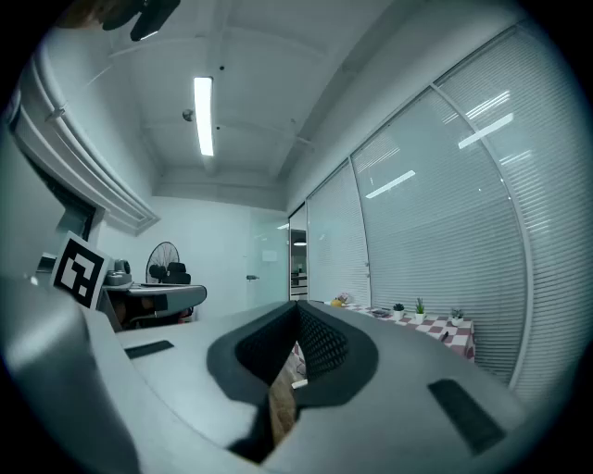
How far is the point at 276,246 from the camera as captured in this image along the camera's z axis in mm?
2806

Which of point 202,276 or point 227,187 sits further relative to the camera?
point 227,187

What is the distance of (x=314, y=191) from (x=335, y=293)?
1481mm

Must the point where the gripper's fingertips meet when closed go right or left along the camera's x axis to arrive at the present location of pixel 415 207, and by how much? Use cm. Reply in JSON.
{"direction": "right", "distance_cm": 82.4}

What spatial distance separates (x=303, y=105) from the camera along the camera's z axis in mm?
1637

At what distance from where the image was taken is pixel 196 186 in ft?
8.27

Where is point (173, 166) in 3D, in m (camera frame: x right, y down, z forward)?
(-2.788, -1.535, 2.363)

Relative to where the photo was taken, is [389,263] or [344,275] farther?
[344,275]

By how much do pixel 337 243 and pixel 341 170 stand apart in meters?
0.89

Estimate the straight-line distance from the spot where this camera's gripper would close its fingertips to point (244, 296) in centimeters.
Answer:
263.0

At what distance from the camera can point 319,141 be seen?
2.04 meters

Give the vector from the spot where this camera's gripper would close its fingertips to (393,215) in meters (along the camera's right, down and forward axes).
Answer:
(0.748, -0.197, 0.842)

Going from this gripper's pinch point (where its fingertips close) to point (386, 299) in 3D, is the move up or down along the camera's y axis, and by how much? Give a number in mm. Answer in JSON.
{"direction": "down", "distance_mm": 453}

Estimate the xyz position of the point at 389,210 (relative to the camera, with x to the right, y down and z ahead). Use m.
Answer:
(0.730, -0.184, 0.979)

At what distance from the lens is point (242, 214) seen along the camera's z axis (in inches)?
107.76

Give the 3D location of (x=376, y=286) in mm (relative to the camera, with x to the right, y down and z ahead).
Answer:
(652, 432, 1016)

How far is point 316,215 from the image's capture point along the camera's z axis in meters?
2.02

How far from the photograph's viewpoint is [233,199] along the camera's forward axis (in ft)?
9.09

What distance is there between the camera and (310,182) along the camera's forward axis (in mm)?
2184

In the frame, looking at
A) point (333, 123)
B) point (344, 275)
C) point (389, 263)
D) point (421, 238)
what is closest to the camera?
point (421, 238)

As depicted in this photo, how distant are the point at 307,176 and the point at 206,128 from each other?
66.86 inches

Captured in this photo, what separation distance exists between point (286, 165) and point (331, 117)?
57.43 inches

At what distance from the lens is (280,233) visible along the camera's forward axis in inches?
115.14

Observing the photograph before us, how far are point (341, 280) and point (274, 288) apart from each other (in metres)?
1.56

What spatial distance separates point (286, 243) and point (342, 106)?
257.9 centimetres

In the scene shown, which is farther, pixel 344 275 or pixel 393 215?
pixel 344 275

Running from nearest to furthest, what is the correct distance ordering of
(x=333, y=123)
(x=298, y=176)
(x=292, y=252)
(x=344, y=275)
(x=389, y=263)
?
(x=389, y=263)
(x=344, y=275)
(x=333, y=123)
(x=298, y=176)
(x=292, y=252)
